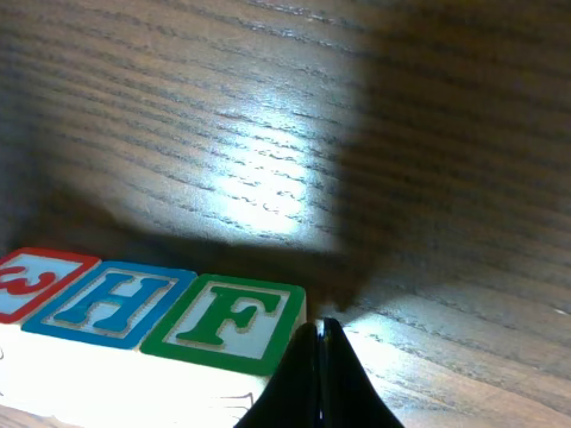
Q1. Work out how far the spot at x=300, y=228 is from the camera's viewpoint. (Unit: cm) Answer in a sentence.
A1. The spot at x=300, y=228 sits 9.2 cm from the camera.

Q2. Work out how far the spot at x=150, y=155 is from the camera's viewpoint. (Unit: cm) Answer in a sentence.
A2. The spot at x=150, y=155 sits 9.5 cm from the camera.

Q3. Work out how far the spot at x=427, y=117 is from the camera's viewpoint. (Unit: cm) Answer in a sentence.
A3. The spot at x=427, y=117 sits 7.3 cm from the camera.

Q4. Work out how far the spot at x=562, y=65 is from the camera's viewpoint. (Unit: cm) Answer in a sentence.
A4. The spot at x=562, y=65 sits 6.3 cm from the camera.

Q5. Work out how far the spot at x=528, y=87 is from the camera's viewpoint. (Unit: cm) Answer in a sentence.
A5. The spot at x=528, y=87 sits 6.6 cm from the camera.

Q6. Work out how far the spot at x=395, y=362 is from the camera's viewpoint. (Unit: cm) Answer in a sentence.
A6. The spot at x=395, y=362 sits 10.1 cm from the camera.

